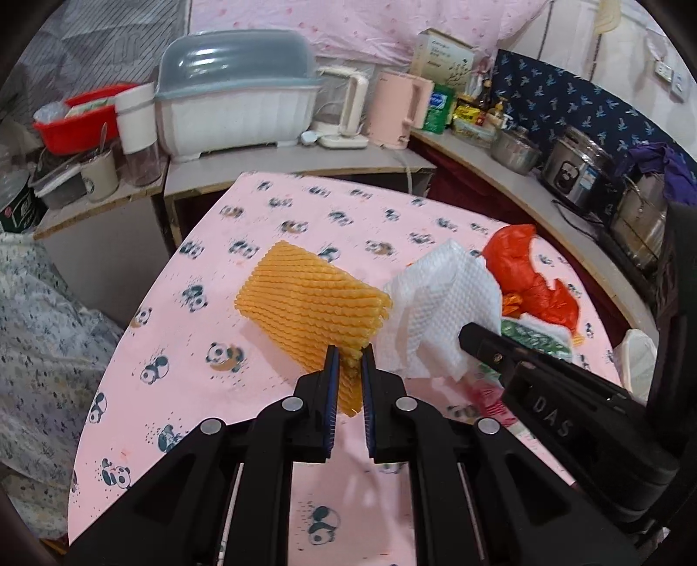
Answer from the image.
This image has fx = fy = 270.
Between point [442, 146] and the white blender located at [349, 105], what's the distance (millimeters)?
305 mm

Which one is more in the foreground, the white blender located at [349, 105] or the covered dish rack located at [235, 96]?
The covered dish rack

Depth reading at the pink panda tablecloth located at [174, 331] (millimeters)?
214 mm

